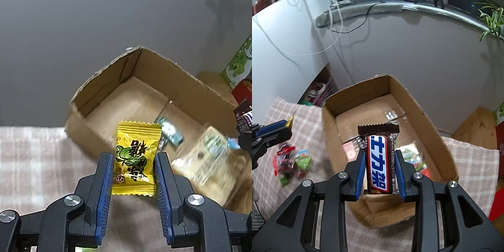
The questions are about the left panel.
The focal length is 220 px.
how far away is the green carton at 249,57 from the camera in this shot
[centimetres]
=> 76.4
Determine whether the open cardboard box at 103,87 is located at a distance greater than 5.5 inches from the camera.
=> Yes
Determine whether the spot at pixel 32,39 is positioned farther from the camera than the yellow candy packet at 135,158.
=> Yes
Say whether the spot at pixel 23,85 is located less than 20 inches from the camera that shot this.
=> No
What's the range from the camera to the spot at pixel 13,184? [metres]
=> 0.209
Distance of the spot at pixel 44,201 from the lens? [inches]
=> 8.3
